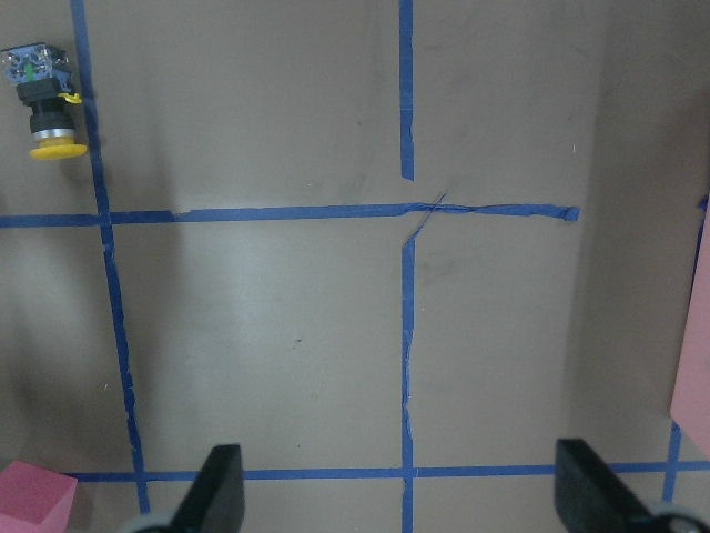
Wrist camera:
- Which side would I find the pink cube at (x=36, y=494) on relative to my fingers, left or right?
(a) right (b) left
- b
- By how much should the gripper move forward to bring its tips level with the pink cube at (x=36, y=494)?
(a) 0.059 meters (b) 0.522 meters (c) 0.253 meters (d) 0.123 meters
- c
